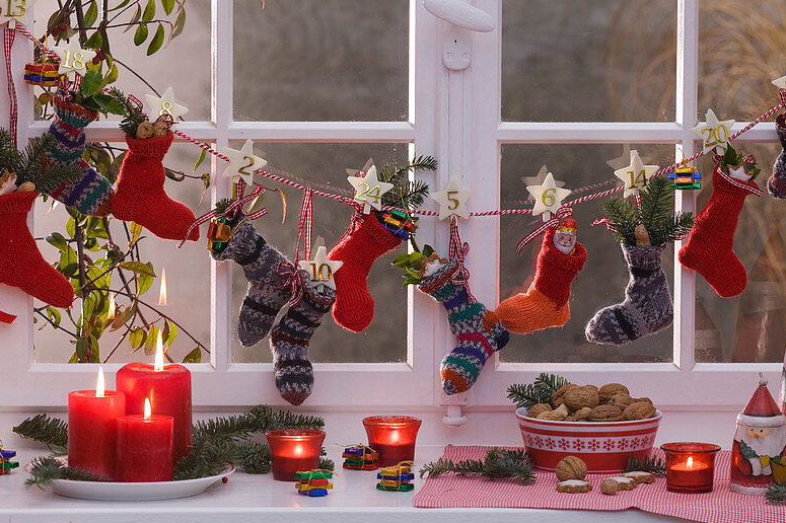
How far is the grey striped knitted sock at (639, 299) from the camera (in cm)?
333.8
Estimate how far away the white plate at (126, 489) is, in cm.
314.8
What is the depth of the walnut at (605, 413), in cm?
322.0
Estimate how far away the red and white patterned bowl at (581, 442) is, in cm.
321.8
